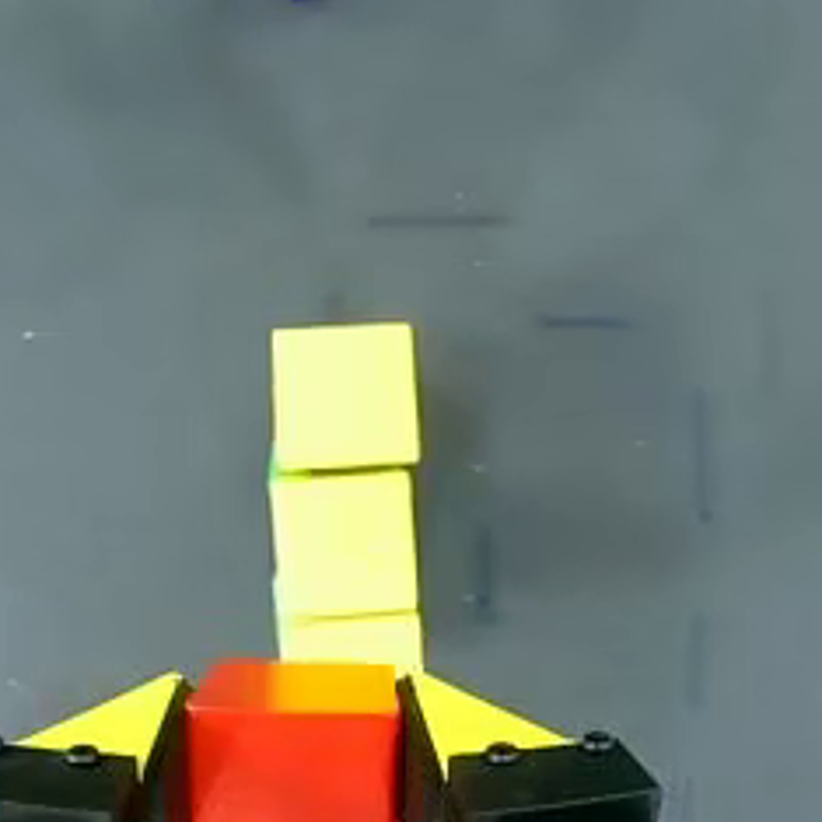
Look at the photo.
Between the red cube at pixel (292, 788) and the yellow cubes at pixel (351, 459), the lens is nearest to the red cube.
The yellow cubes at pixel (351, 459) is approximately 0.030 metres in width.
